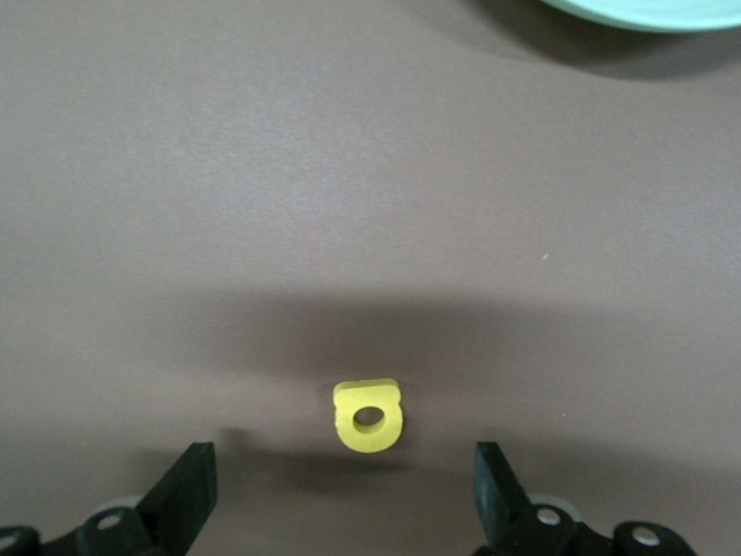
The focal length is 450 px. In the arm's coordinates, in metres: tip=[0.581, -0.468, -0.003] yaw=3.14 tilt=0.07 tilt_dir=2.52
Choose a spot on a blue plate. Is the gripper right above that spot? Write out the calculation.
Blue plate: pixel (701, 20)
Going straight down, the gripper lands at: (345, 448)
Offset right in the picture ≈ 0.112 m
Offset up in the picture ≈ 0.142 m
Picture right, in the arm's axes = (cos(yaw), sin(yaw)) = (cos(3.14), sin(3.14)) = (-1.000, 0.002)
Picture up, in the arm's axes = (-sin(yaw), cos(yaw)) = (-0.002, -1.000)
Move = offset right × picture right + offset up × picture up = 0.112 × (-1.000, 0.002) + 0.142 × (-0.002, -1.000) = (-0.112, -0.142) m
New position = tip + move = (0.581, -0.468) + (-0.112, -0.142) = (0.469, -0.610) m
Length of the move = √((-0.112)² + (-0.142)²) = 0.181 m
Lined up (within 0.02 m)? 0.181 ≥ 0.02, so no
